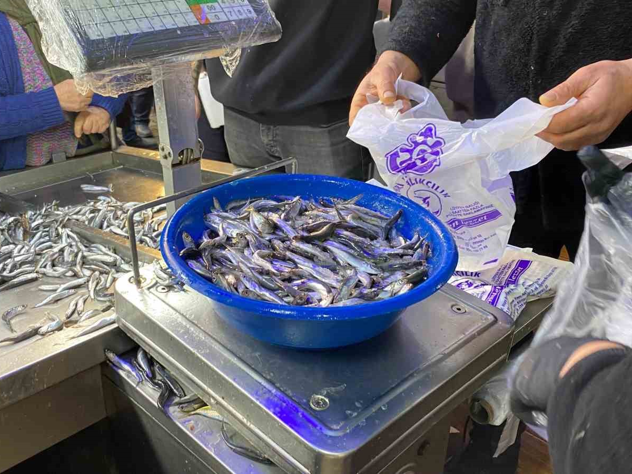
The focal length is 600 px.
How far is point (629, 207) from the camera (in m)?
0.674
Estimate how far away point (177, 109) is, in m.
1.001
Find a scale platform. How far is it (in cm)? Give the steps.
Pixel: (325, 383)
Edge pixels: (119, 325), (476, 386)
Apparent span = sqrt((476 - 119)^2 + (386 - 325)^2) = 362 px
True span: about 43.8 cm
Distance from the camera = focal length * true span / apparent span = 600 * 43.8 / 362 = 72.6 cm
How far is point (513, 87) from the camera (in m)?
1.195
